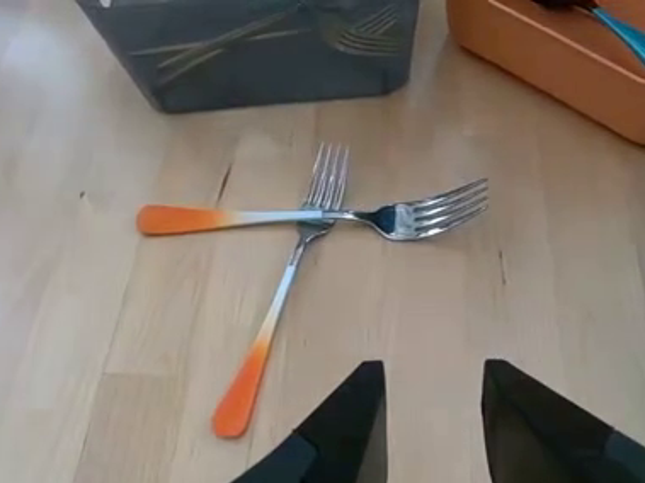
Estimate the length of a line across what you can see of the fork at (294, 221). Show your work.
True size ~ 19.8 cm
Endpoints: (146, 234), (487, 206)
Apparent size = sqrt((487 - 146)**2 + (234 - 206)**2) = 342 px
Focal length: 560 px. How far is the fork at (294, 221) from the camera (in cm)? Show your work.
Depth = focal length * true size / apparent size = 560 * 19.8 / 342 = 32.4 cm
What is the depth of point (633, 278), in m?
0.295
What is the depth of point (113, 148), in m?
0.354
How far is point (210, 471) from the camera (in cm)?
26.0
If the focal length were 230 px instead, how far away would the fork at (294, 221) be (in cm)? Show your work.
Depth = focal length * true size / apparent size = 230 * 19.8 / 342 = 13.3 cm
